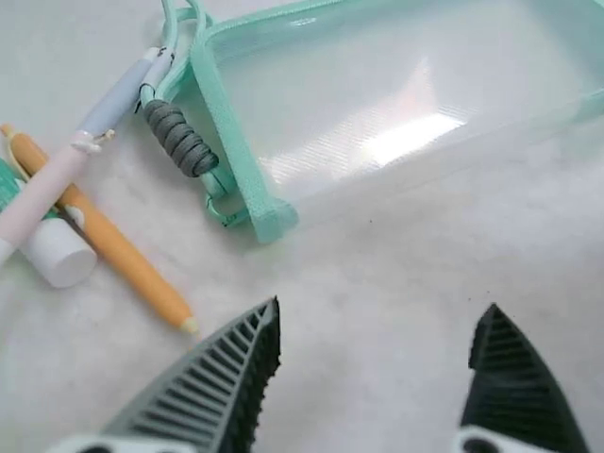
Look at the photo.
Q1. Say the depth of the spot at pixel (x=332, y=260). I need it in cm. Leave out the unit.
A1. 18.2

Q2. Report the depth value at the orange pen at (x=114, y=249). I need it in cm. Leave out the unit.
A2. 17.9

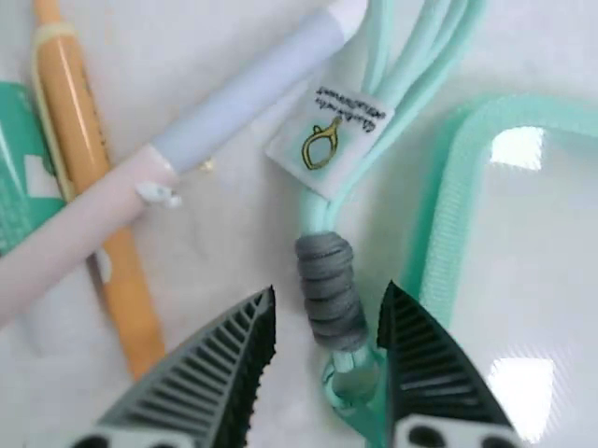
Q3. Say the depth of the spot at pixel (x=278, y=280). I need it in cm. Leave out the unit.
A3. 13.7

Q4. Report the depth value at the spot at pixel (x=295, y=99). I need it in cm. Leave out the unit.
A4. 13.0

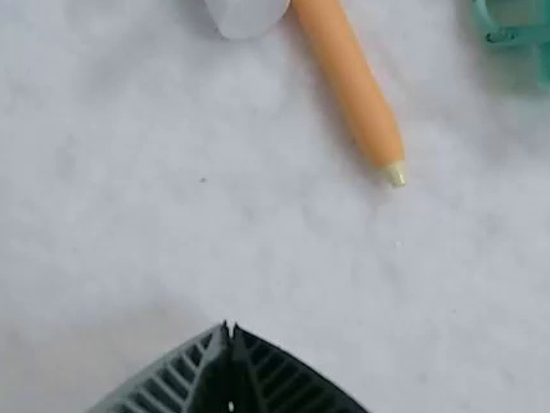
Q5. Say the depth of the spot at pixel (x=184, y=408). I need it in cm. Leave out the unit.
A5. 9.6

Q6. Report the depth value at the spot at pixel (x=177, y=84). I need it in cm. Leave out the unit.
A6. 15.7

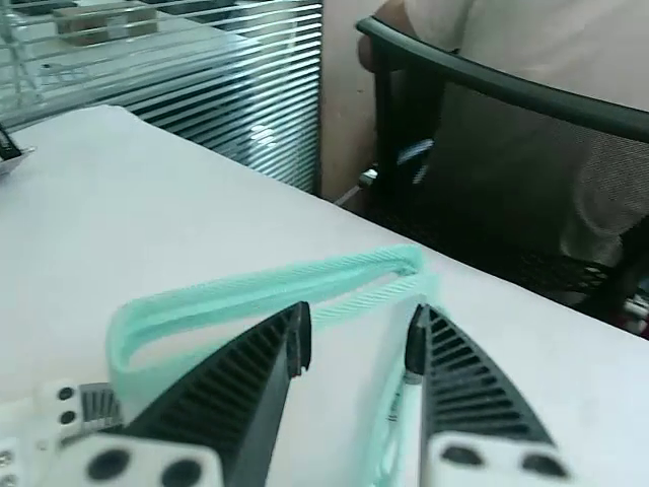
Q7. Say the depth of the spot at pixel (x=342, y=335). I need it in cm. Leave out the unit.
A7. 41.7

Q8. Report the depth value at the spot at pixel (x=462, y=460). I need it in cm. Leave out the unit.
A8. 7.6

